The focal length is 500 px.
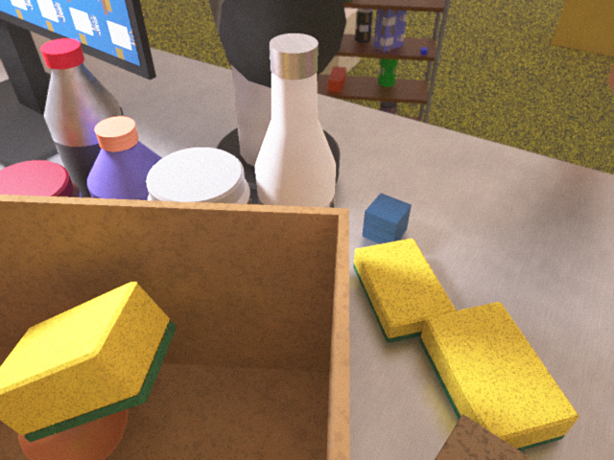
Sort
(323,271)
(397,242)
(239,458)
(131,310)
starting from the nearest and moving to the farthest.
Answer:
(131,310) → (323,271) → (239,458) → (397,242)

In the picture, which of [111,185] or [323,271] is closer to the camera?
[323,271]

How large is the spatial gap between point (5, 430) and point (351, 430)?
9.90 inches

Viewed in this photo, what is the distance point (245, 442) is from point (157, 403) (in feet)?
0.245

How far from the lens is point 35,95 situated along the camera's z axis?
65.5cm

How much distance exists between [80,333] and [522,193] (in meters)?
0.486

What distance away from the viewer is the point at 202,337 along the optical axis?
0.377 metres

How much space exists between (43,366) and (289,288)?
5.81 inches

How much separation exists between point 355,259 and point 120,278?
0.219 metres

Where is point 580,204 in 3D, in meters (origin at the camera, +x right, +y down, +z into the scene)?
(0.303, -0.028, 0.556)

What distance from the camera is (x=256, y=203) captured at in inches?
21.17

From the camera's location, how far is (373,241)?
1.679 ft

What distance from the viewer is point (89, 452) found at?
312mm

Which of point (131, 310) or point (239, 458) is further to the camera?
point (239, 458)

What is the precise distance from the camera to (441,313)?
16.33 inches

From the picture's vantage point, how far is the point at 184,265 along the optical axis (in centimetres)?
32.3

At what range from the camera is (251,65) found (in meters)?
0.436

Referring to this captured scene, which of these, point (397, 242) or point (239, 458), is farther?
point (397, 242)

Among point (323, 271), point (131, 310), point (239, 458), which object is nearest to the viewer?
point (131, 310)

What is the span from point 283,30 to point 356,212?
207 millimetres

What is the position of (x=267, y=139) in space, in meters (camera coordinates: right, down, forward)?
(-0.028, -0.063, 0.351)

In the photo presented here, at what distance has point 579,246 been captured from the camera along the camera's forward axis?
50.7 centimetres

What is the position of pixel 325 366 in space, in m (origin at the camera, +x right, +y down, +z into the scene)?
(0.015, 0.107, 0.394)
